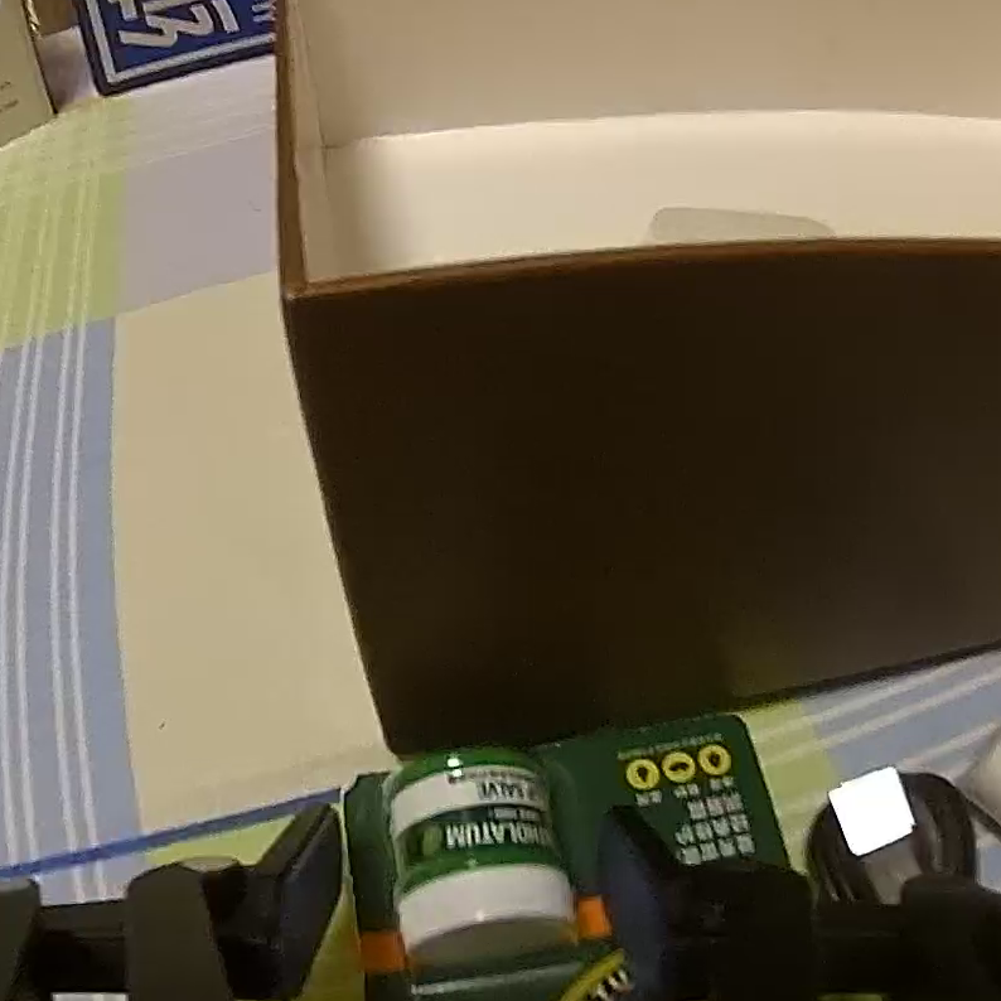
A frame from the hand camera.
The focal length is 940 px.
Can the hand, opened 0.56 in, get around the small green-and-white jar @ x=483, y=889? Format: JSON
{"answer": false}
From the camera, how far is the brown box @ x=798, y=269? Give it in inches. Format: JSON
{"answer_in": 3.8}
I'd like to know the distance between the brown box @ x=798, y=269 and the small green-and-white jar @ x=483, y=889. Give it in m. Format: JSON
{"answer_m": 0.107}
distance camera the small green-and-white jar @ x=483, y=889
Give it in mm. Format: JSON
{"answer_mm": 151}
